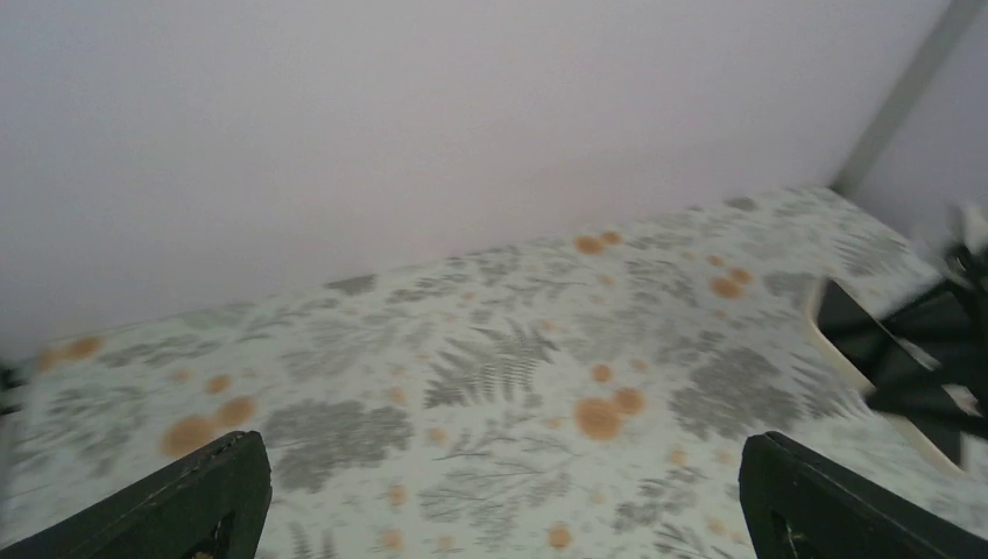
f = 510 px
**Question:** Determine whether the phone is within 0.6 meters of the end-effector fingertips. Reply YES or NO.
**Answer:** YES

